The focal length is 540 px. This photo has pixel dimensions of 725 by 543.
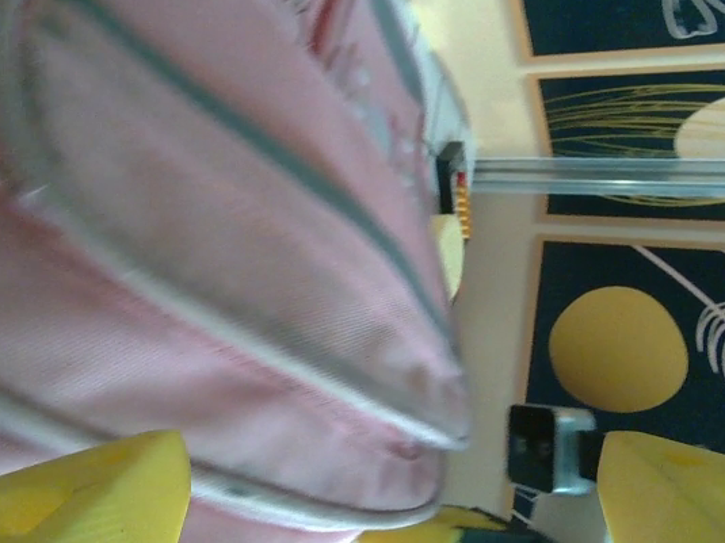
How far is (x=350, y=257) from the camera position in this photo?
6.56 inches

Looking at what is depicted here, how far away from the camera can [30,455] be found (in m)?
0.114

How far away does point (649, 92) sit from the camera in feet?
1.965

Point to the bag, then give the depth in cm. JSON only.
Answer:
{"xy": [224, 286], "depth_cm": 13.2}

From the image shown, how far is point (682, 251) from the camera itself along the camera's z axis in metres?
0.736

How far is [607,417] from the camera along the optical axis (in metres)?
0.724

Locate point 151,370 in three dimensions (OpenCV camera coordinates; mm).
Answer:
(-50, 23, 129)

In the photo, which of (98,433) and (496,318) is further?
(496,318)

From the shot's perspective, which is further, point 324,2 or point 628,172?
point 628,172

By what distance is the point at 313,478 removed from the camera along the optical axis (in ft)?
0.529

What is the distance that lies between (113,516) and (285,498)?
8.8 cm

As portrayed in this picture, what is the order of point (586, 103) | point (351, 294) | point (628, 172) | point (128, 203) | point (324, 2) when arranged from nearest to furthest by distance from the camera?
point (128, 203), point (351, 294), point (324, 2), point (586, 103), point (628, 172)

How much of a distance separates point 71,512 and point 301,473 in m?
0.098

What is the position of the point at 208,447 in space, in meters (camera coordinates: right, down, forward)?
(-0.038, 0.044, 0.136)

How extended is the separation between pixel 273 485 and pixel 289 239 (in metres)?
0.068

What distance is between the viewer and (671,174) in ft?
2.429

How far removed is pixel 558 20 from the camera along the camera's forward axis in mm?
517

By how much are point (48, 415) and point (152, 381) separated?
0.073ft
